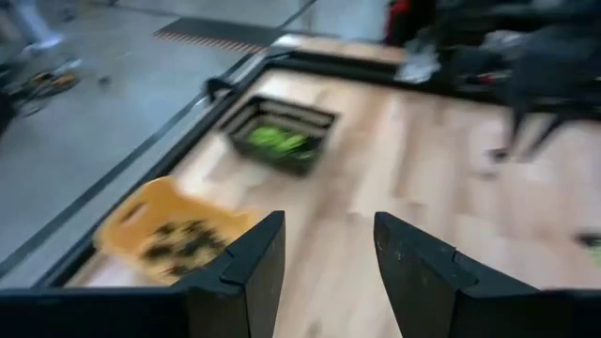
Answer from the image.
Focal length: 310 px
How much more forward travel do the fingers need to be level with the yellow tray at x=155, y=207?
about 238 millimetres
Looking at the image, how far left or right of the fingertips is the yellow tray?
192 millimetres left
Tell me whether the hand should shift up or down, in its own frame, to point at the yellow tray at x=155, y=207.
down
